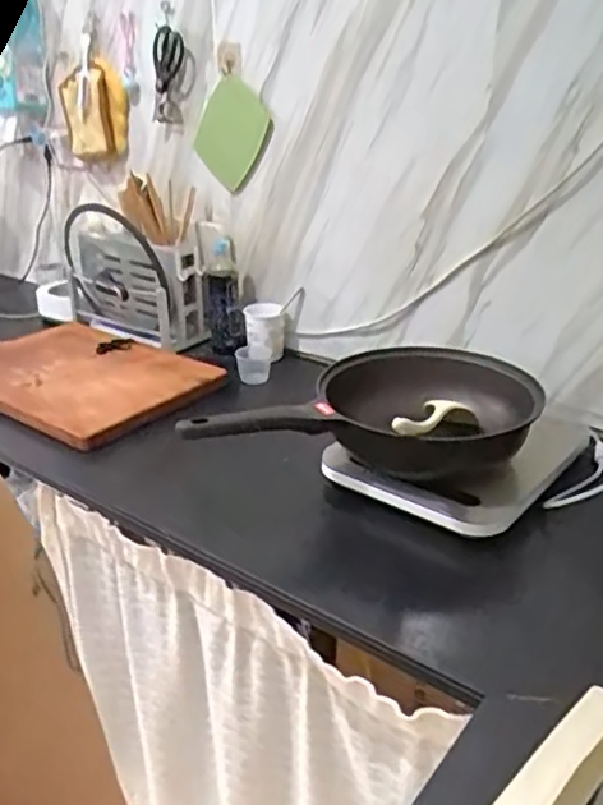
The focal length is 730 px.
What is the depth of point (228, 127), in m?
1.357
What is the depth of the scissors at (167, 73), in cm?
139.1
